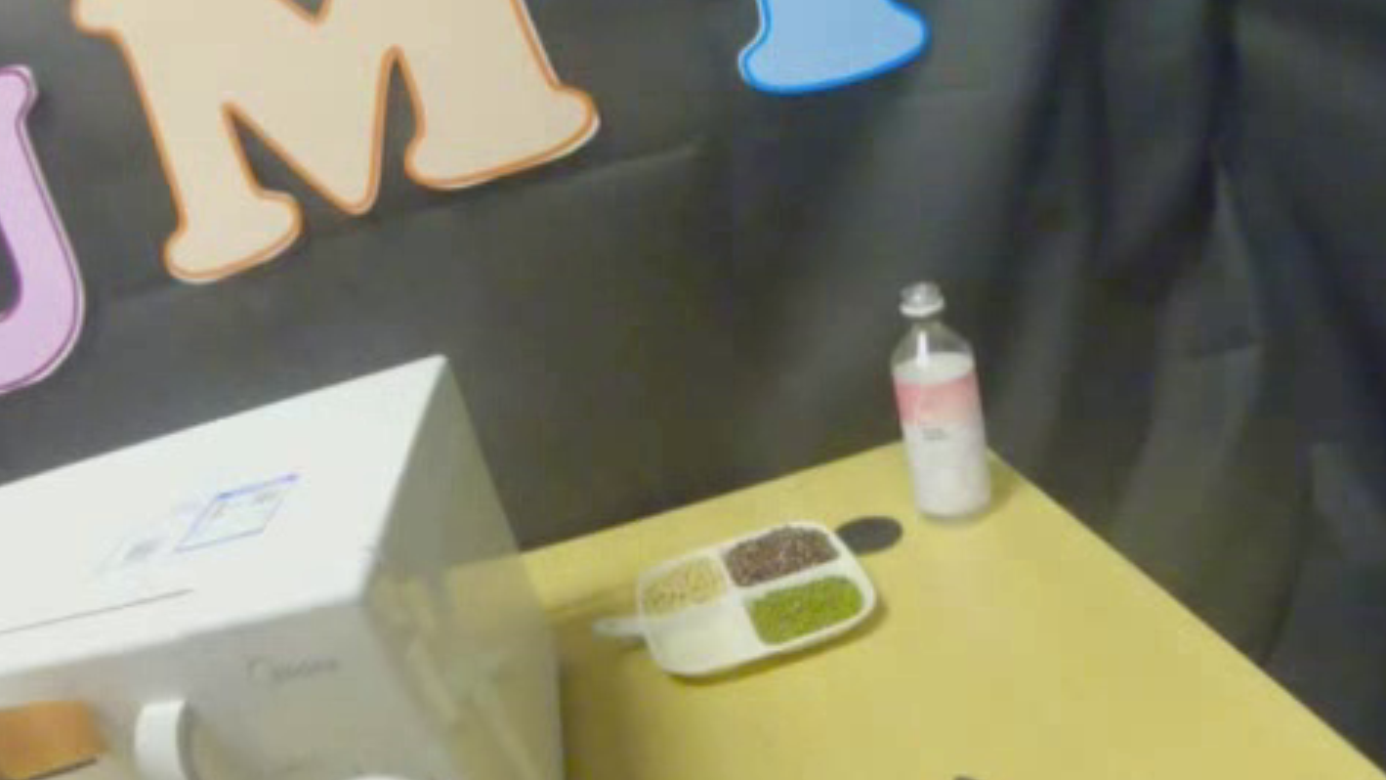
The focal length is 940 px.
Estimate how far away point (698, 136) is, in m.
0.679
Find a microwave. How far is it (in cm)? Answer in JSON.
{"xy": [215, 602], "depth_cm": 29.9}
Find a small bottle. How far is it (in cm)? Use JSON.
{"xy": [936, 403], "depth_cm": 61.7}
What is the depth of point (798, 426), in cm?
78.0
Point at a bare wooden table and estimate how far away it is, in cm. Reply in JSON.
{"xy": [862, 749], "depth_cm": 47.2}
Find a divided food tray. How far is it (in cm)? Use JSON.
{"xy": [754, 593], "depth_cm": 62.8}
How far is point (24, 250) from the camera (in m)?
0.625
